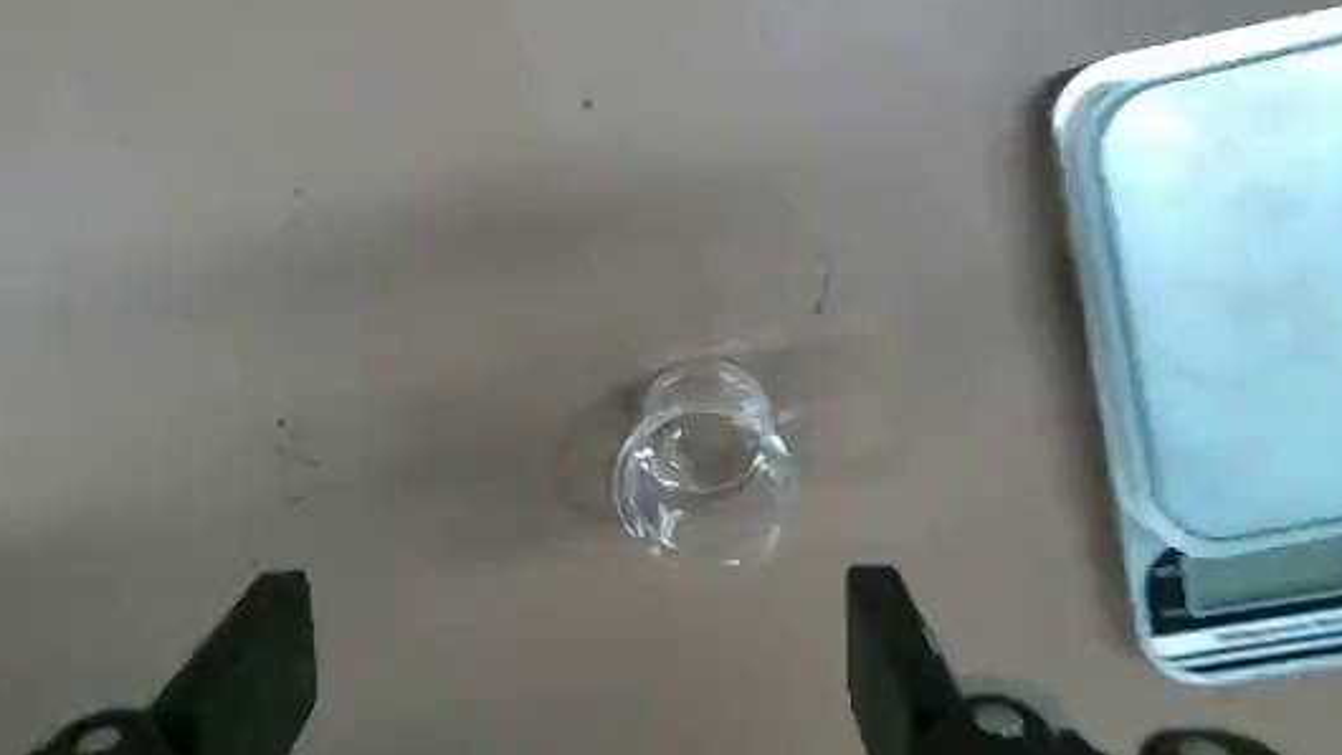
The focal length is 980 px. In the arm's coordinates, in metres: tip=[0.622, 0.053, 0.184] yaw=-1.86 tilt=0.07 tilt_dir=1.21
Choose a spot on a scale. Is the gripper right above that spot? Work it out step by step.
Scale: at (1254, 171)
Where the gripper would land: (655, 342)
Error right in the image: about 0.173 m
Error up in the image: about 0.058 m
Image right, in the arm's axes = (cos(yaw), sin(yaw)) = (cos(-1.86), sin(-1.86)) = (-0.285, -0.958)
Image up, in the arm's axes = (-sin(yaw), cos(yaw)) = (0.958, -0.285)
Move = error right * image right + error up * image up = 0.173 * (-0.285, -0.958) + 0.058 * (0.958, -0.285) = (0.006, -0.182) m
New position = tip + move = (0.622, 0.053) + (0.006, -0.182) = (0.628, -0.129) m
Length of the move = sqrt(0.006^2 + (-0.182)^2) = 0.182 m
Lined up (within 0.02 m)? 0.182 >= 0.02, so no
